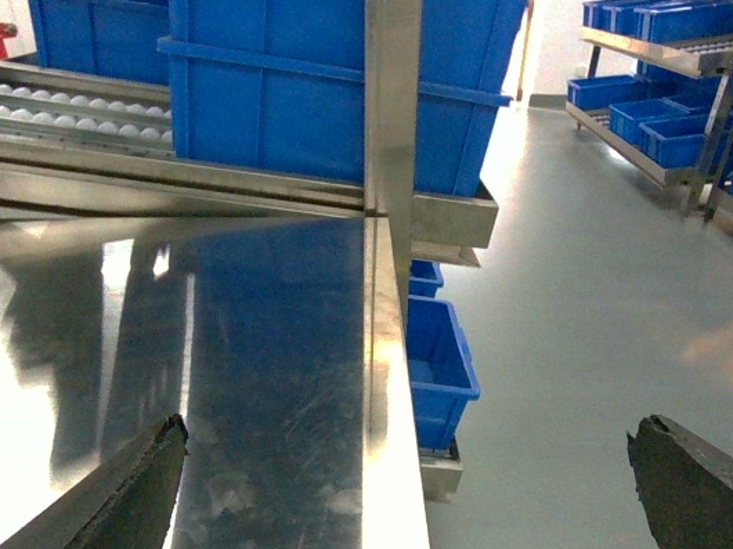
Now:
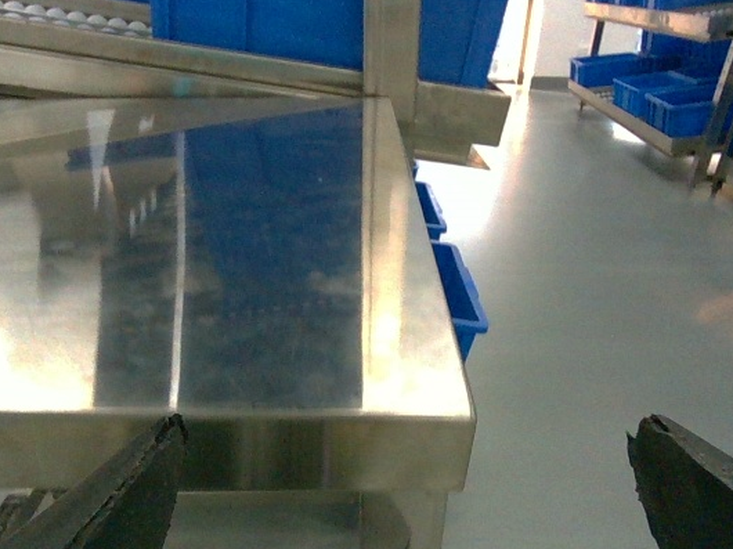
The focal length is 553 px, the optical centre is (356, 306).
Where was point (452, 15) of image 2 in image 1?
[445, 136]
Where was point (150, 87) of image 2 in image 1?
[170, 205]
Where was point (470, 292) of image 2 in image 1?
[464, 355]
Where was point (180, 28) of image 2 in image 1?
[199, 144]
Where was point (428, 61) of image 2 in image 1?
[423, 173]
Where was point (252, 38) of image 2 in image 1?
[263, 153]
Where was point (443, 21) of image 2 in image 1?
[436, 141]
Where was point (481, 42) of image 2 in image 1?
[472, 157]
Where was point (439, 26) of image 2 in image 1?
[433, 145]
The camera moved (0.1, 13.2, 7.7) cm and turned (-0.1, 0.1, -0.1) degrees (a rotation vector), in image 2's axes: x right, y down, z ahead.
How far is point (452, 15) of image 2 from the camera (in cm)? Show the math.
Same point in image 1: (445, 136)
Lens distortion: small
With the camera's turn undone = (445, 136) rotated by (0.1, -0.1, 0.1) degrees = (444, 135)
Parallax in y = 135 - 15 = 120 px
Pixels from centre = 135 - 306 = -171 px
Depth = (focal length × move down - pixels from centre × move ahead) / parallax = (553 × 13.2 - (-171) × 7.7) / 120 = (7299.6 - (-1316.7)) / 120 = 8616.3 / 120 = 71.8 cm
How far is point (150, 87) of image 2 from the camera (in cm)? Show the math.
Same point in image 1: (170, 205)
Lens distortion: small
With the camera's turn undone = (170, 205) rotated by (0.1, -0.1, 0.1) degrees = (169, 204)
Parallax in y = 204 - 87 = 117 px
Pixels from centre = 204 - 306 = -102 px
Depth = (focal length × move down - pixels from centre × move ahead) / parallax = (553 × 13.2 - (-102) × 7.7) / 117 = (7299.6 - (-785.4)) / 117 = 8085 / 117 = 69.1 cm
